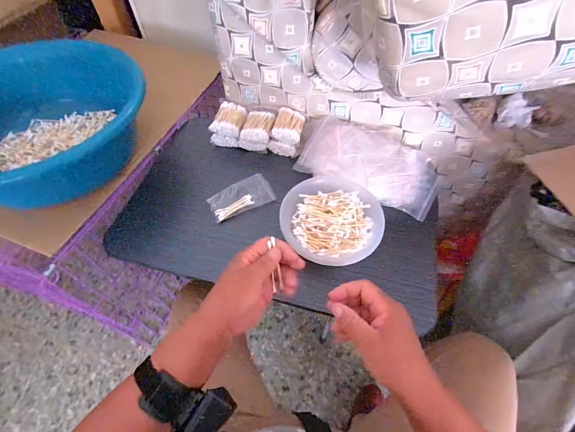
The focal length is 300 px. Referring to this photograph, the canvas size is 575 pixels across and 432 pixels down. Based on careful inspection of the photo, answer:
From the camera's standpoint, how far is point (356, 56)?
1.747 ft

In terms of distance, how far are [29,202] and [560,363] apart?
906mm

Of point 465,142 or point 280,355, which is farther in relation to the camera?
point 280,355

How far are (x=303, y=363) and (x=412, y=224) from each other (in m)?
0.544

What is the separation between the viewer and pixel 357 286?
35.1cm

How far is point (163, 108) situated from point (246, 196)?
0.585 m

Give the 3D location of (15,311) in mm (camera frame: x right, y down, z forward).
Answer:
(-846, 298, 951)

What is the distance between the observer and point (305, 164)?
1.994ft

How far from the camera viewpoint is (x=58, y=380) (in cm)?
84.8

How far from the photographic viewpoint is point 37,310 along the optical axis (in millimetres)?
950

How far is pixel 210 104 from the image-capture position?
758mm

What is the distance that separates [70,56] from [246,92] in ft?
1.435

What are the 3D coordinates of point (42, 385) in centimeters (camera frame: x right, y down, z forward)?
(-67.3, 46.5, 83.8)

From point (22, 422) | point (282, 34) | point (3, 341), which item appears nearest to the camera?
point (282, 34)

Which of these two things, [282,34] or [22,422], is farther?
[22,422]

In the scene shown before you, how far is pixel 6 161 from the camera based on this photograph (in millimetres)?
561

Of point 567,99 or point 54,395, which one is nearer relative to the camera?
point 567,99

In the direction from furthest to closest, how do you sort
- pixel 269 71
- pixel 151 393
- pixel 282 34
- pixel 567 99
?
pixel 567 99, pixel 269 71, pixel 282 34, pixel 151 393

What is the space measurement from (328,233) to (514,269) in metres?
0.350

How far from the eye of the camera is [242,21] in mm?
517

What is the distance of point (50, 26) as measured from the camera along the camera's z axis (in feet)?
2.868

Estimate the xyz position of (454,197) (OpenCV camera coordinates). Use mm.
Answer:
(401, -45, 730)

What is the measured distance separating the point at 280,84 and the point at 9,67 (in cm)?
56.7
